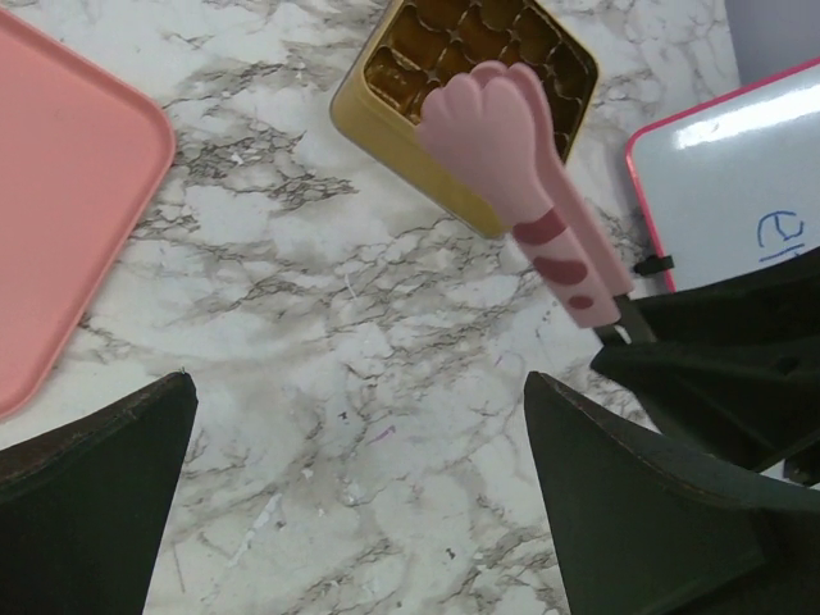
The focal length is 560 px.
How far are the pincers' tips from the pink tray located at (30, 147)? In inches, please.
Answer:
approx. 11.6 in
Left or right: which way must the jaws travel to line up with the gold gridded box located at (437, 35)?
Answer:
right
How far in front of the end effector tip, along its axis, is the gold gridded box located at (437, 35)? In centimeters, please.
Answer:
approx. 35.0 cm
